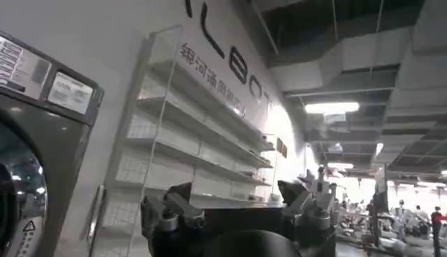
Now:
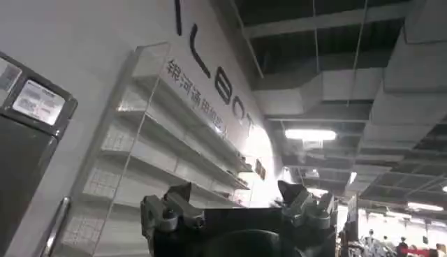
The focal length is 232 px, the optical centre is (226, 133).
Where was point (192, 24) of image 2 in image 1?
[202, 4]
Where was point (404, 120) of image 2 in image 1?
[435, 83]
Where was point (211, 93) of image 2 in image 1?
[227, 73]
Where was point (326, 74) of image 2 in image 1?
[346, 41]
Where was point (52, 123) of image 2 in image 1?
[84, 113]
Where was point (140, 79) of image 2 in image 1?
[157, 66]
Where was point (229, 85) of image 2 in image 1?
[244, 64]
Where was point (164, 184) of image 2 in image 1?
[189, 167]
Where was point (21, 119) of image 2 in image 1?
[56, 110]
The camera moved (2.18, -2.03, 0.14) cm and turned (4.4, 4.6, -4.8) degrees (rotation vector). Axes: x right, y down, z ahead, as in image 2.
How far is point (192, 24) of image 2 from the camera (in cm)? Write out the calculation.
Match in image 1: (202, 4)
Lens distortion: small
Without the rotation = (202, 4) rotated by (-4.4, -4.6, 4.8) degrees = (194, 23)
Disparity in x = 194 - 192 = 2 px, too small to triangulate
Estimated depth ≈ 305.5 cm
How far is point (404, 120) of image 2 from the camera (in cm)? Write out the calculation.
Match in image 1: (435, 83)
Lens distortion: small
Without the rotation = (435, 83) rotated by (-4.4, -4.6, 4.8) degrees = (404, 119)
Disparity in y = 119 - 120 = -1 px, too small to triangulate
Estimated depth ≈ 546.2 cm
